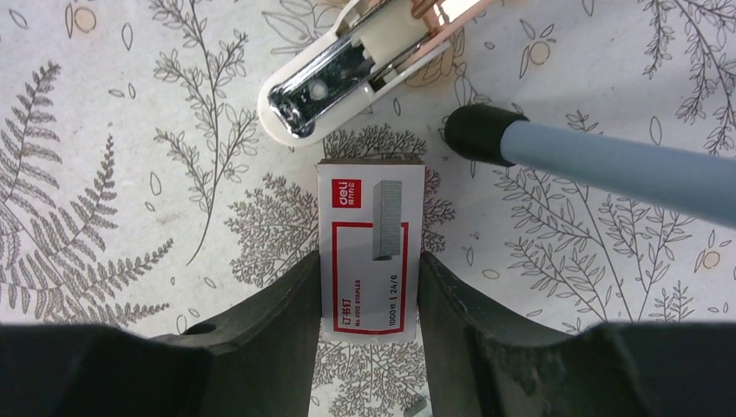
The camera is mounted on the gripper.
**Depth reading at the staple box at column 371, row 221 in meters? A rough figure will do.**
0.13 m.

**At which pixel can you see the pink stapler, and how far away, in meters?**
column 347, row 79, 0.12 m

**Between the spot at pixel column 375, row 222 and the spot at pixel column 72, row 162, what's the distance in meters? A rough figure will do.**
Around 0.11 m, point to point.

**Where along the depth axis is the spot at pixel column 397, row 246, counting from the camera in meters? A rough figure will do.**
About 0.13 m from the camera.

